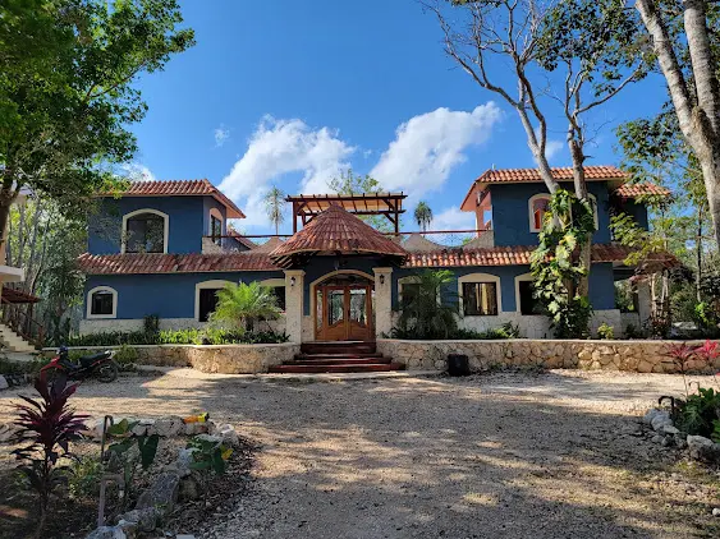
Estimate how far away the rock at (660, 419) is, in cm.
592.6
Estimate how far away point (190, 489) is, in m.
3.924
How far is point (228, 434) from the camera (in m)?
5.496
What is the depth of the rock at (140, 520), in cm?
316.9
